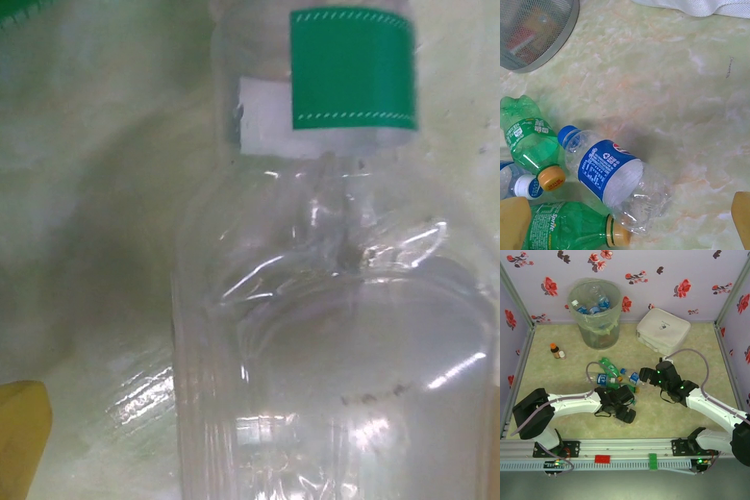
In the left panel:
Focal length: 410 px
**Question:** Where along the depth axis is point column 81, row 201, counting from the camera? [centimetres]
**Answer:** Maybe 10.2 centimetres.

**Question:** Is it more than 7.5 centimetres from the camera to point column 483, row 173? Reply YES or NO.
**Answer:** YES

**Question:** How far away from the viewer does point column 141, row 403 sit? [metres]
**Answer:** It's 0.115 metres away.

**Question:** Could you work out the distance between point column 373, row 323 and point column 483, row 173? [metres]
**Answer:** Roughly 0.054 metres in a straight line.

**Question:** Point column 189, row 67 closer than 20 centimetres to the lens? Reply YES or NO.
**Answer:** YES

